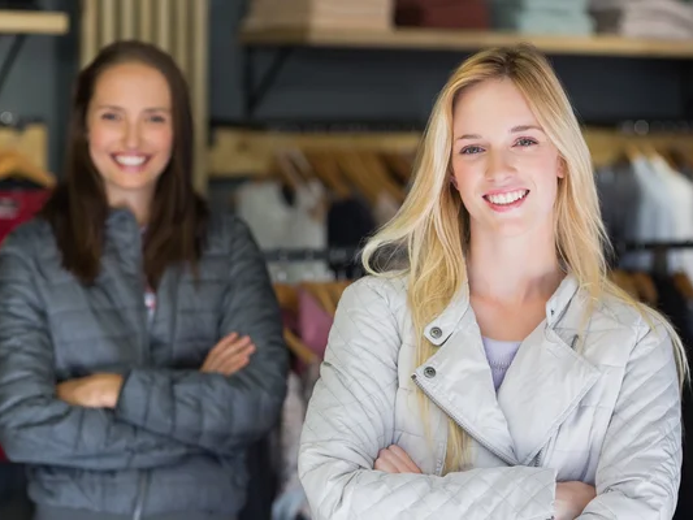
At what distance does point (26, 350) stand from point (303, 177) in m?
2.02

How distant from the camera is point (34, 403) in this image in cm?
288

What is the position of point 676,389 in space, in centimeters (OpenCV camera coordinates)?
(55, 22, 237)

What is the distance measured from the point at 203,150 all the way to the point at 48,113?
53 centimetres

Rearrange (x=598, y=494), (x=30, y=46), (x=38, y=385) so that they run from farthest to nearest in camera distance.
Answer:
1. (x=30, y=46)
2. (x=38, y=385)
3. (x=598, y=494)

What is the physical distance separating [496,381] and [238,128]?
271 centimetres

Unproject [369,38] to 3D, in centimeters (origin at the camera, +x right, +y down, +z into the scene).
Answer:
(8, -73, 465)

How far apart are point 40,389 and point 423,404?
93cm

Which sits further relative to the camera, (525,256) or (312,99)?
(312,99)

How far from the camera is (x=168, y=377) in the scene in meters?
2.95

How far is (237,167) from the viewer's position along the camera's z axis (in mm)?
4953

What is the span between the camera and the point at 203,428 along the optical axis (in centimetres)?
295

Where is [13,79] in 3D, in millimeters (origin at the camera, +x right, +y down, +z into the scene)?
(-1113, -602, 4756)

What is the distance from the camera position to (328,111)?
5.29 meters

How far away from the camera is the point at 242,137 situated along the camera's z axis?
4941 millimetres

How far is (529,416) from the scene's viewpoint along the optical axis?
2308mm

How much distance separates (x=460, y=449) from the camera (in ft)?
7.68

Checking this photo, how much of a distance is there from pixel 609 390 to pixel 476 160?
1.46 ft

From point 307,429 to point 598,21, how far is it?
3190 millimetres

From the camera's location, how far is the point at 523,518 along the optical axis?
2.17m

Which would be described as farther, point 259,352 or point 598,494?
point 259,352

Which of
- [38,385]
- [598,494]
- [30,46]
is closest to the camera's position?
[598,494]

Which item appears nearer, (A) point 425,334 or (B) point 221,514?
(A) point 425,334
